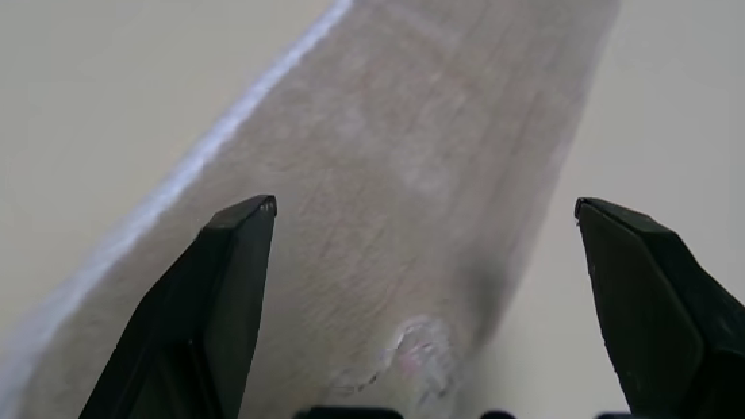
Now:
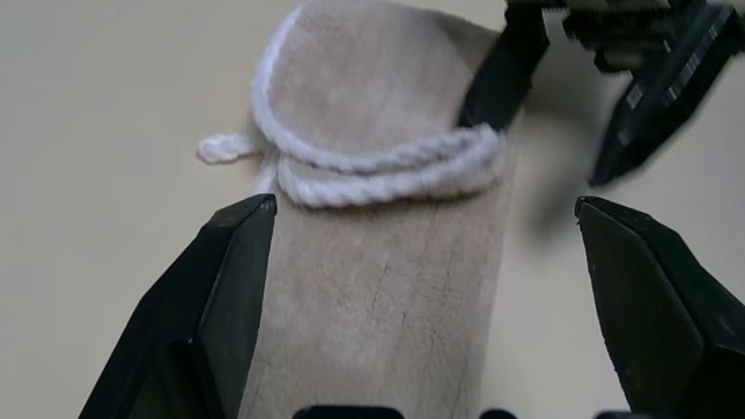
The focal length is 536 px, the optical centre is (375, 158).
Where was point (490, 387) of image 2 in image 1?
[532, 251]
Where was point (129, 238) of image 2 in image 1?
[196, 20]
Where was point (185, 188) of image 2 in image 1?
out of view
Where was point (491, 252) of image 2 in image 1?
[562, 130]
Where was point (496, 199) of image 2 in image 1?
[579, 83]
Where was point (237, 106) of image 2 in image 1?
out of view
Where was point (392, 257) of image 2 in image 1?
[464, 107]
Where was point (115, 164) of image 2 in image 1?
out of view
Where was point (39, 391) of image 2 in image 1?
[90, 136]
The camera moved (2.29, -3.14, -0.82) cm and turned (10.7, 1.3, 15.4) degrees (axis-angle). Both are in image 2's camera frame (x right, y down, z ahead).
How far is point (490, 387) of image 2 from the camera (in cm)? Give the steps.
In image 1: (532, 251)
Lens distortion: small
Without the rotation = (532, 251) rotated by (-10.7, -1.3, -15.4) degrees = (559, 310)
Parallax in y = 310 − 387 = -77 px
Pixels from centre = 310 − 158 = 152 px
Depth = (focal length × move down − pixels from centre × move ahead) ÷ parallax = (536 × (-3.14) − 152 × (-0.82)) ÷ (-77) = (-1683.04 − (-124.64)) ÷ (-77) = -1558.4 ÷ (-77) = 20.2 cm
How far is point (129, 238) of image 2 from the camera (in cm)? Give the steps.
In image 1: (196, 20)
Lens distortion: small
Without the rotation = (196, 20) rotated by (-10.7, -1.3, -15.4) degrees = (170, 174)
Parallax in y = 174 − 238 = -64 px
Pixels from centre = 174 − 158 = 16 px
Depth = (focal length × move down − pixels from centre × move ahead) ÷ parallax = (536 × (-3.14) − 16 × (-0.82)) ÷ (-64) = (-1683.04 − (-13.12)) ÷ (-64) = -1669.92 ÷ (-64) = 26.1 cm
